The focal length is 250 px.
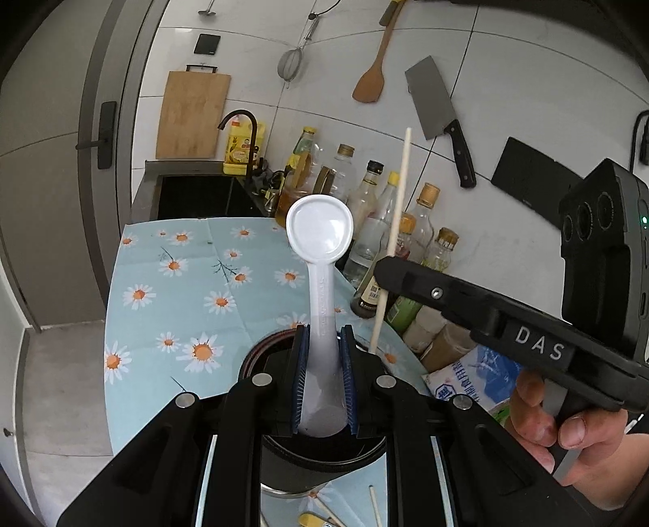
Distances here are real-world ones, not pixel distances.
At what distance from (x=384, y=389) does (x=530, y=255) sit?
36.1cm

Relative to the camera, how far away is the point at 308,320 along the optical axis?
0.41 metres

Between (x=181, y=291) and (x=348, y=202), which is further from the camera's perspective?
(x=348, y=202)

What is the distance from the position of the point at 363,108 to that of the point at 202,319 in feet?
1.90

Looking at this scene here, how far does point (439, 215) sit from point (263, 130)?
32.95 inches

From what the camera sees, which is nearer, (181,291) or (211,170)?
(181,291)

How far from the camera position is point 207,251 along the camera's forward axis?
1.573 ft

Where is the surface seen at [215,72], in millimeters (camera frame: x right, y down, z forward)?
(-426, -768, 668)

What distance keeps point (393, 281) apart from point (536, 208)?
0.31 meters

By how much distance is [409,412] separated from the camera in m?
0.06

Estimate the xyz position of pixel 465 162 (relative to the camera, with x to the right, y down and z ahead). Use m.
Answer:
(0.228, -0.178, 0.337)

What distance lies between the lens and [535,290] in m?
0.28

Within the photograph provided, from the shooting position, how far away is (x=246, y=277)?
1.484 ft

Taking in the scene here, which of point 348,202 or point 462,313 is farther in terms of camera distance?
point 348,202

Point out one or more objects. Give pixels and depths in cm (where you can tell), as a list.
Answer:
- black holder (324, 454)
- white spoon (321, 243): 13.2 cm

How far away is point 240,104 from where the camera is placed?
81.6 cm

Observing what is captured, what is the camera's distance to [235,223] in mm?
607

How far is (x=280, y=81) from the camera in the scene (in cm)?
82.0
